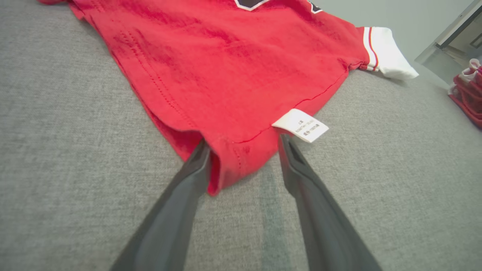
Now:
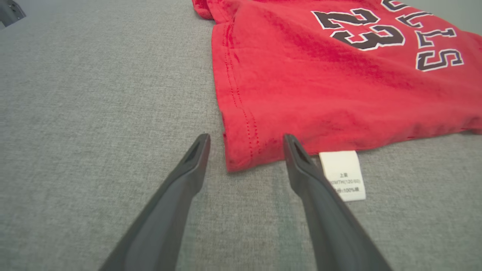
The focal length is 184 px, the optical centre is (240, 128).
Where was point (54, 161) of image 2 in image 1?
out of view
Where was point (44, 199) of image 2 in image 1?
out of view
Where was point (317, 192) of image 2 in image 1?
on the gripper
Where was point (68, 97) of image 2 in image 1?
out of view
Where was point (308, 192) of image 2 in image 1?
on the gripper
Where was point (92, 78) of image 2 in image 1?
out of view
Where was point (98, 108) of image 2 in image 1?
out of view
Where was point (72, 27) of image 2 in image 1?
out of view
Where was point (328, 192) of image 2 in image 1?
on the gripper
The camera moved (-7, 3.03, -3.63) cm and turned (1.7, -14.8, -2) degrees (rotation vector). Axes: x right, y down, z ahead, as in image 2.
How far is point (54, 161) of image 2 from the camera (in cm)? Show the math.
In image 1: out of view, so can't triangulate
Estimated depth ≈ 11.0 cm
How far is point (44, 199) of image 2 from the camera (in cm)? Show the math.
In image 1: out of view, so can't triangulate
Estimated depth ≈ 9.8 cm
